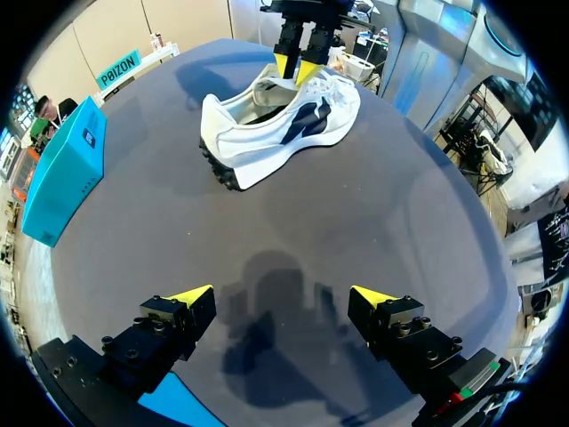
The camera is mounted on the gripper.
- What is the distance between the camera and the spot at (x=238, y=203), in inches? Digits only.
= 9.5
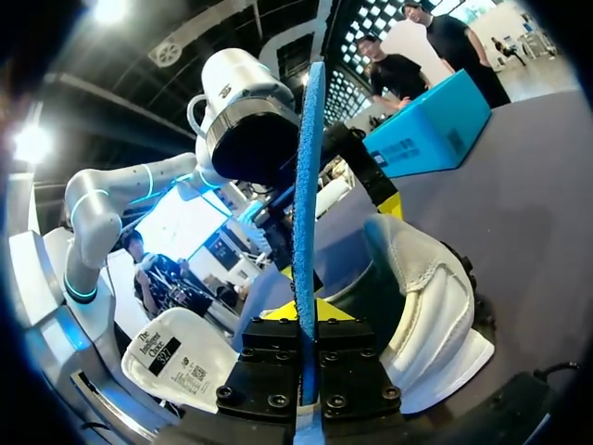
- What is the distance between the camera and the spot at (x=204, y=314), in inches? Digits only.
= 49.9
